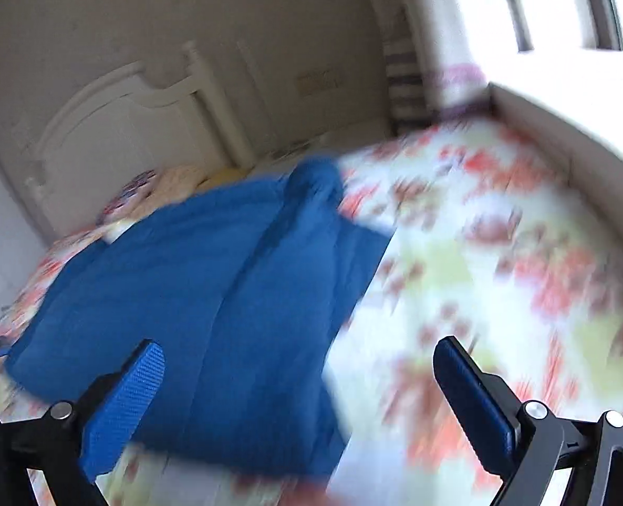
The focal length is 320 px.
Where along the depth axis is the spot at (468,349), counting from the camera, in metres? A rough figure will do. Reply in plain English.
From where the picture was taken, the spot at (468,349) is about 0.19 m away.
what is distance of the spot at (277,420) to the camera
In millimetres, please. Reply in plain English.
The range from the camera to the spot at (277,420) is 170 mm.
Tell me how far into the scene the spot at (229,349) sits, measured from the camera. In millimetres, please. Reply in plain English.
The estimated depth of the spot at (229,349) from the camera is 223 mm.
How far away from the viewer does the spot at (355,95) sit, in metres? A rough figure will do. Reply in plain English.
The camera is separated from the spot at (355,95) by 1.07 m.
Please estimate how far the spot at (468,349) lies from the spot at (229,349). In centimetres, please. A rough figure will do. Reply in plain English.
A straight line from the spot at (468,349) to the spot at (229,349) would be 16 cm long.
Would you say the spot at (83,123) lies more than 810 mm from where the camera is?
Yes.
